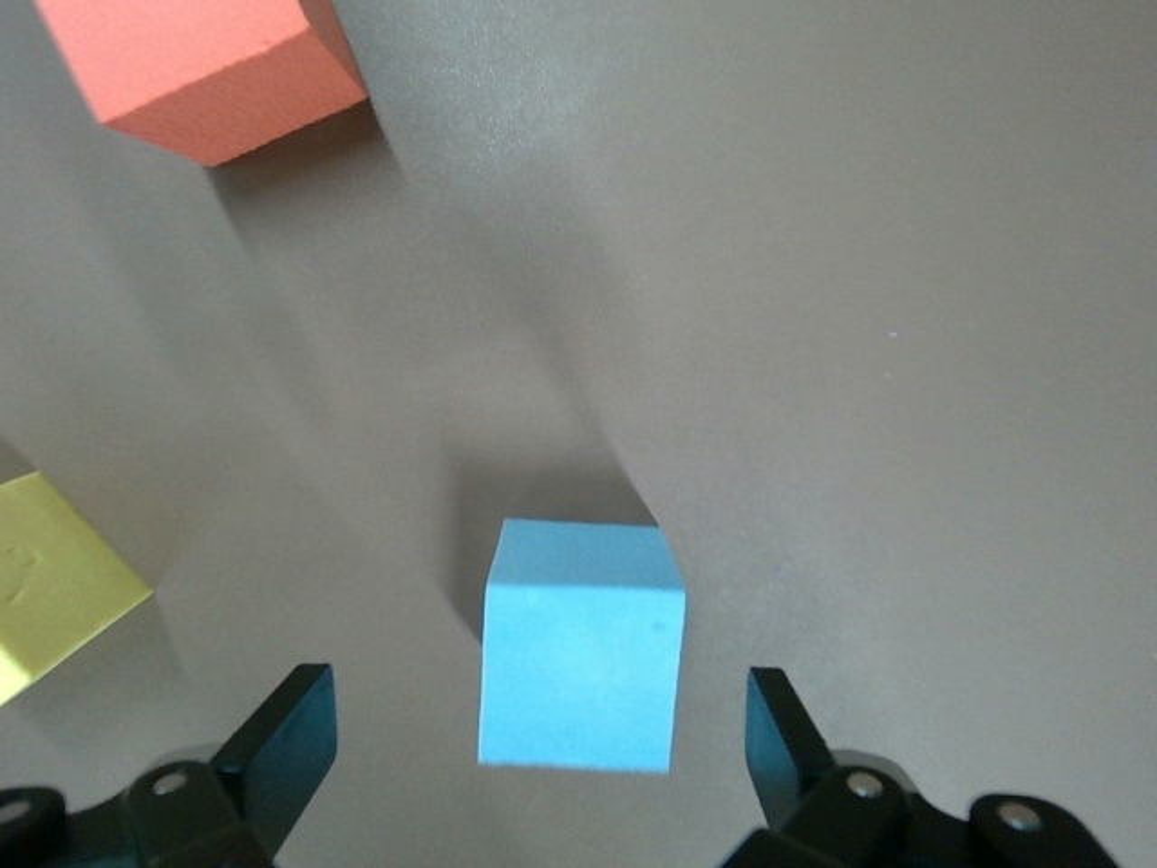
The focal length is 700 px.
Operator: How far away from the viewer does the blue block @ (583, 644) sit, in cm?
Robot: 21.2
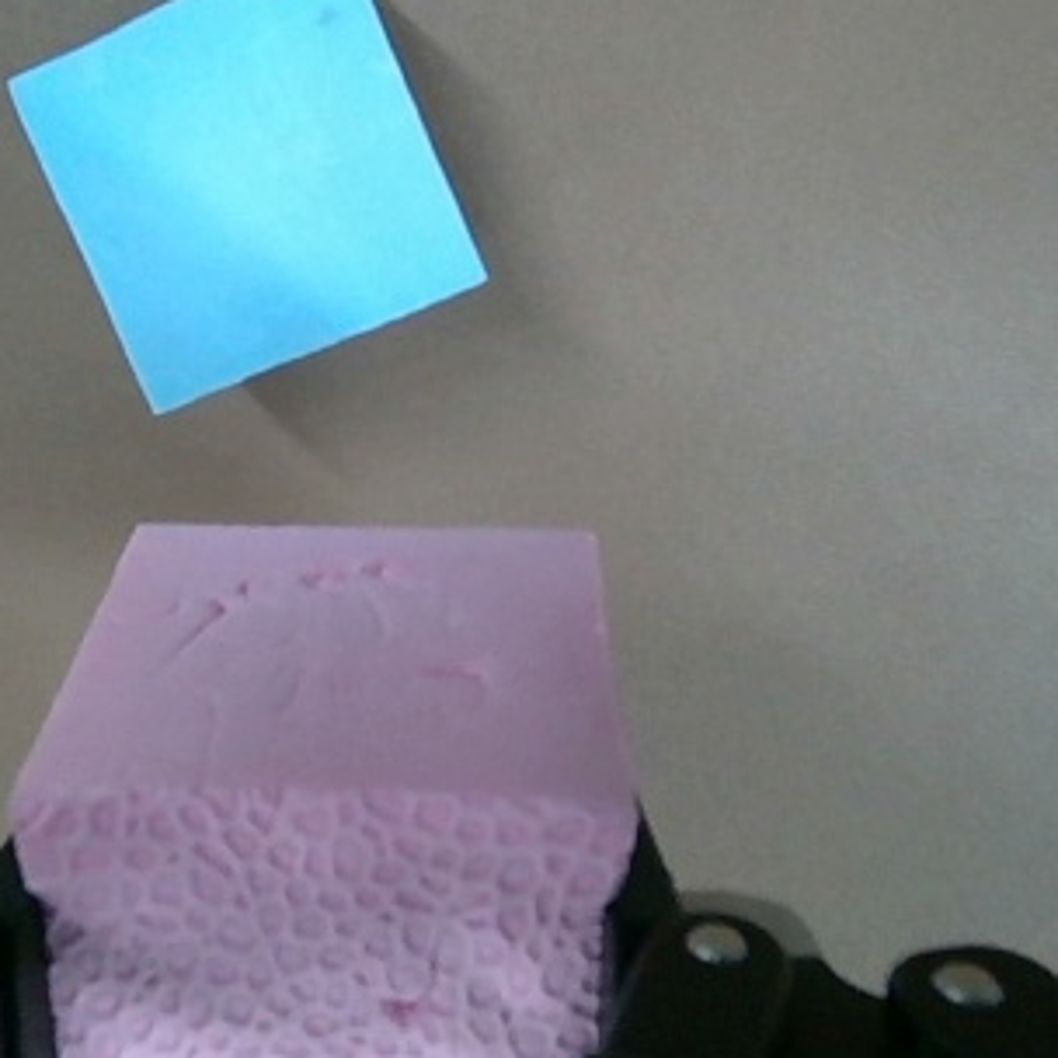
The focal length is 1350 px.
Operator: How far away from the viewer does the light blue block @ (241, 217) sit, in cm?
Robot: 22.0
